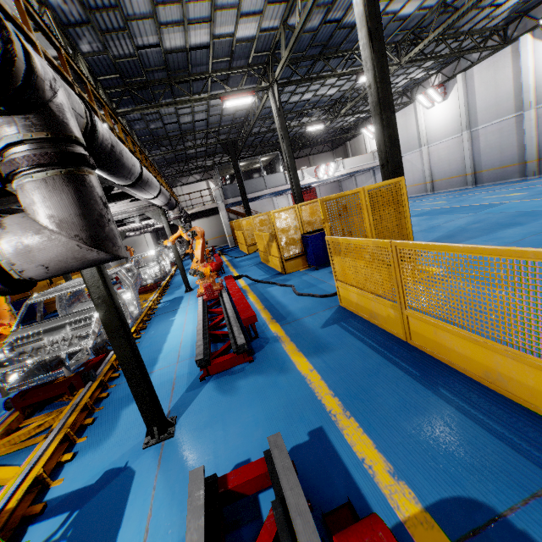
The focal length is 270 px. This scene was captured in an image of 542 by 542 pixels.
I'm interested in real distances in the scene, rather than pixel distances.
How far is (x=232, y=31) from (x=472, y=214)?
39.5 ft

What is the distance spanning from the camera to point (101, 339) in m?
5.33

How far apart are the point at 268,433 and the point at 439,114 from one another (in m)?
27.2

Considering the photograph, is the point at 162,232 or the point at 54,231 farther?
the point at 162,232

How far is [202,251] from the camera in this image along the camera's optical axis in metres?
8.43

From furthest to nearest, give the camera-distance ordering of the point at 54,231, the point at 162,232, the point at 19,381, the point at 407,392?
1. the point at 162,232
2. the point at 19,381
3. the point at 407,392
4. the point at 54,231

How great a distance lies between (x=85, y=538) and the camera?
2363 mm

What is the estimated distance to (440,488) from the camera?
2.03m

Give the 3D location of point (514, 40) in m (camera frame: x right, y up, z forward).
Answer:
(14.36, 13.61, 15.98)

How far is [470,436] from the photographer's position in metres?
2.35

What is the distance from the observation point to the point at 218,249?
2602cm

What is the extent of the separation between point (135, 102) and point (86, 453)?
51.3 ft

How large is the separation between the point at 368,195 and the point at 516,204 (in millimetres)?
9517

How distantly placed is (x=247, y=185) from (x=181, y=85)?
1163cm

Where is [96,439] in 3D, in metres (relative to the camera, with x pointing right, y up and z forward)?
(-2.31, -2.24, 3.60)

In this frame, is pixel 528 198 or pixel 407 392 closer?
pixel 407 392

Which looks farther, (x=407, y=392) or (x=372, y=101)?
(x=372, y=101)

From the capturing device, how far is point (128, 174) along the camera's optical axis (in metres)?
3.78

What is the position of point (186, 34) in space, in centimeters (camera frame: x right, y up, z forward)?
(-307, 862, 987)

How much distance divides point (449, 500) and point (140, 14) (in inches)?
512

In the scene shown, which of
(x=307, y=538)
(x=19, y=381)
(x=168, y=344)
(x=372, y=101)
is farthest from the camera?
(x=372, y=101)

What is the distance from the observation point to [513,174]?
18094 mm

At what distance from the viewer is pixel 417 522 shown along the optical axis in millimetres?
1872
